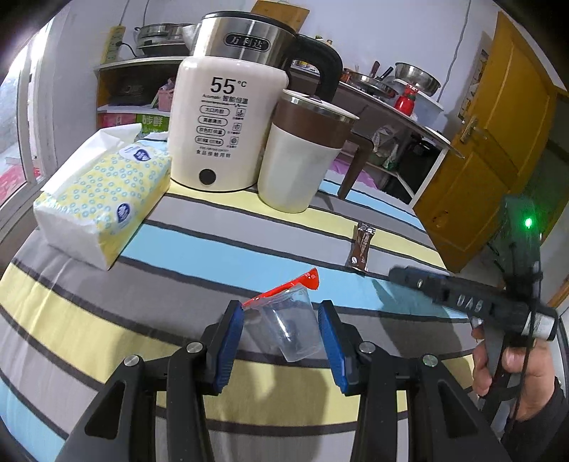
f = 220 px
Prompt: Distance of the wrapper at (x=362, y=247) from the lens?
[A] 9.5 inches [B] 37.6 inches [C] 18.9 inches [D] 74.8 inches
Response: [A]

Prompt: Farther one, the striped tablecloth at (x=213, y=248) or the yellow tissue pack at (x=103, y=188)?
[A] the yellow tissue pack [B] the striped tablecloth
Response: [B]

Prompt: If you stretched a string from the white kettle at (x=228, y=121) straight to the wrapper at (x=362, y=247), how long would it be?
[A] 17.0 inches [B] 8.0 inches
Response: [B]

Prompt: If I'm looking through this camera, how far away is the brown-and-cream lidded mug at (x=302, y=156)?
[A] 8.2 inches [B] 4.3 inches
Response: [A]

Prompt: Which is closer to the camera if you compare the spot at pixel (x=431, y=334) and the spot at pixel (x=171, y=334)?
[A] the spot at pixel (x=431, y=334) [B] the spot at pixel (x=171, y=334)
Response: [B]

